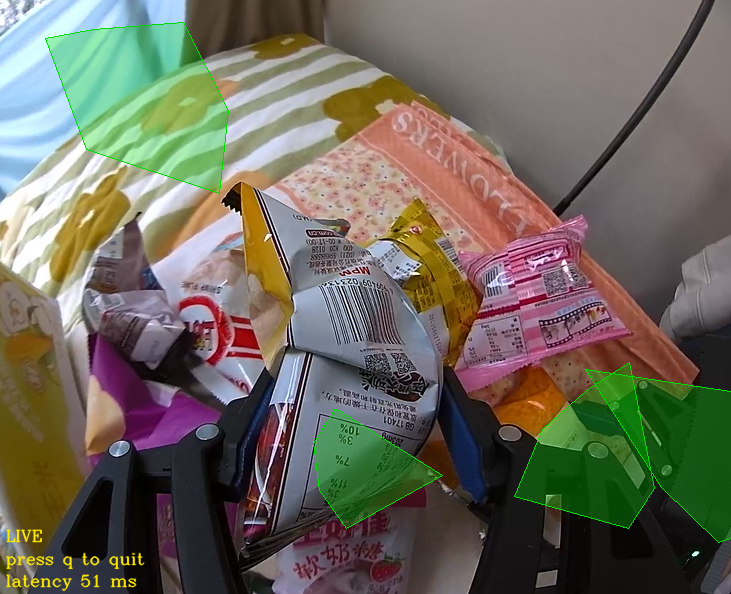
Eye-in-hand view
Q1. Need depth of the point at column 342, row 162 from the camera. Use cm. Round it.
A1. 28 centimetres

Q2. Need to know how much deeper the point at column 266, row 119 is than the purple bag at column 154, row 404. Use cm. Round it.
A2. 45 centimetres

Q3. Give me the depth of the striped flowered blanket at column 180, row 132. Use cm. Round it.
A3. 55 centimetres

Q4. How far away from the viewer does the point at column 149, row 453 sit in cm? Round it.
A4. 6 centimetres

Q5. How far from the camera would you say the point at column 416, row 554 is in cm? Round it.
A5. 14 centimetres

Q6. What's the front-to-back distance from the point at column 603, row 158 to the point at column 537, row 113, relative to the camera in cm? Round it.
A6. 18 centimetres

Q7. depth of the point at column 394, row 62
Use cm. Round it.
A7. 75 centimetres

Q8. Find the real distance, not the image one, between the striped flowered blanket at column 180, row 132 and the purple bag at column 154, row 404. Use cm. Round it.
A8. 68 centimetres

